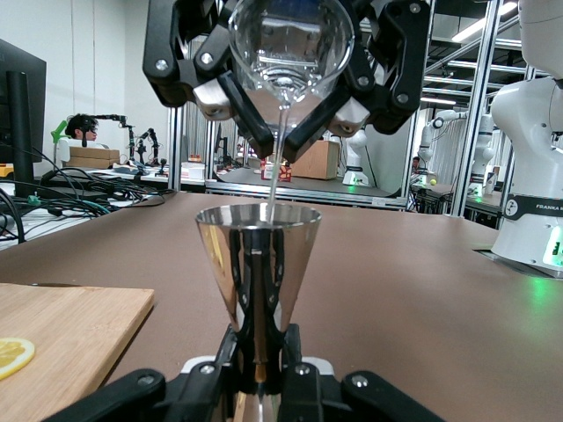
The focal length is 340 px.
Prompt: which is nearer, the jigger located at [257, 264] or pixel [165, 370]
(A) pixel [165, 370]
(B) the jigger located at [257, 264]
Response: B

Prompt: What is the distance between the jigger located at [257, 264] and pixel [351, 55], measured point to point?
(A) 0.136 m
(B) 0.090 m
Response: A

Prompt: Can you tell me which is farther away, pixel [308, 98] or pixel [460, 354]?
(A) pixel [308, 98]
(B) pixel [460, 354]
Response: B

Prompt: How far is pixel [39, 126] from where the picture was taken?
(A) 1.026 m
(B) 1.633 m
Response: A

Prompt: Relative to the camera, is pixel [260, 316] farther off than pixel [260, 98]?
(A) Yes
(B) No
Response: B

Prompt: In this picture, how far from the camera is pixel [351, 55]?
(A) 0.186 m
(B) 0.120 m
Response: A

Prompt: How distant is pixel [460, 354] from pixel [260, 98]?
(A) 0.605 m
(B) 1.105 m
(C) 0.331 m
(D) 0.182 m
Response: C

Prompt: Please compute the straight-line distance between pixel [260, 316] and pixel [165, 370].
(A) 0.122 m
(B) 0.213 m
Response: B

